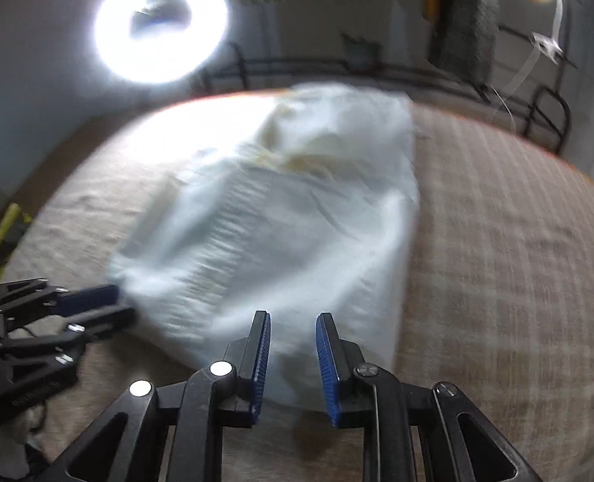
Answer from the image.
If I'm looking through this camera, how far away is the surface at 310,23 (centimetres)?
97.6 centimetres.
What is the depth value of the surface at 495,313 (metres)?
0.160 metres.
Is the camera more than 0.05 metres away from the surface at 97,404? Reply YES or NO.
YES.
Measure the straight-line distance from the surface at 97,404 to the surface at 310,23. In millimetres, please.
1476 millimetres.
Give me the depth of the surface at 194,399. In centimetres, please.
6.0 centimetres.
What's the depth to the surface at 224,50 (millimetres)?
958 millimetres.
